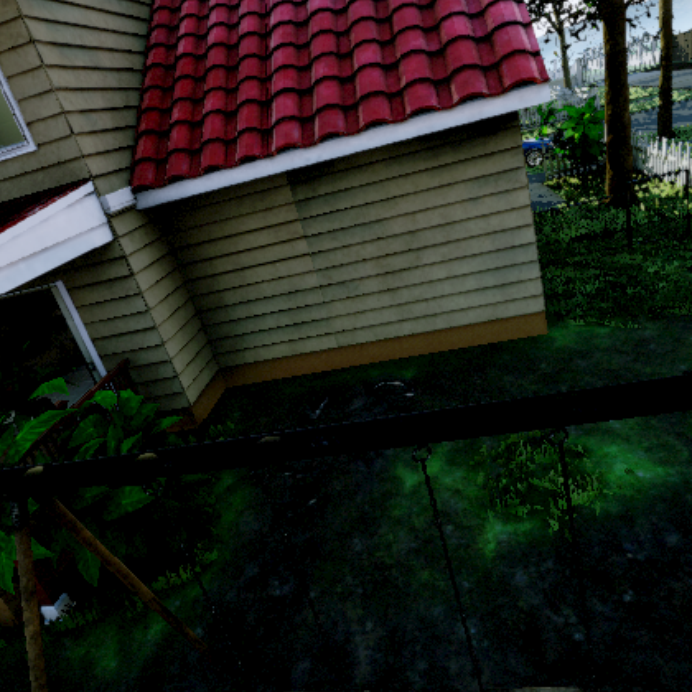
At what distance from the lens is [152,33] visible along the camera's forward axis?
7.74m

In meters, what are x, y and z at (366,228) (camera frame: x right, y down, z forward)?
(0.28, -1.62, 7.07)

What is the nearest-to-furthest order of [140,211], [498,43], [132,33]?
[498,43] → [140,211] → [132,33]

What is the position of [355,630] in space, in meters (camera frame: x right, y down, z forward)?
(0.07, 2.14, 4.16)

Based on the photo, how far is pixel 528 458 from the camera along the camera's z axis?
17.3 feet

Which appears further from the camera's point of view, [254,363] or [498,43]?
[254,363]

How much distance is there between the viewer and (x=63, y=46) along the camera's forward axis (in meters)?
6.01

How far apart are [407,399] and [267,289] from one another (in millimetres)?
2613

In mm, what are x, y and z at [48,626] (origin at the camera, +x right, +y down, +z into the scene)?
(-2726, 2559, 5039)

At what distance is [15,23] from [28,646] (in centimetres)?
609

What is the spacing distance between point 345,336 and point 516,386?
260cm

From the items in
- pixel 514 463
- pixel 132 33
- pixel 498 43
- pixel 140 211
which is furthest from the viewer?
pixel 132 33

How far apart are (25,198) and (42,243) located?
4.82ft

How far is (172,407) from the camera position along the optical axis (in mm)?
7537

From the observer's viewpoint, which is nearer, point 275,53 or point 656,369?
point 656,369

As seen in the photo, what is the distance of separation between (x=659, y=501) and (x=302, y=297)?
16.4 ft

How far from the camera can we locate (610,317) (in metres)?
7.29

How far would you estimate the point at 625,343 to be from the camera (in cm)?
664

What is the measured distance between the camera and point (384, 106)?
19.6 feet

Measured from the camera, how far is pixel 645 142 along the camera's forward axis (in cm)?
1278

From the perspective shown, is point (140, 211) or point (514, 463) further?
point (140, 211)

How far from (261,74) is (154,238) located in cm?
264

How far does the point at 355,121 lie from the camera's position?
6097mm
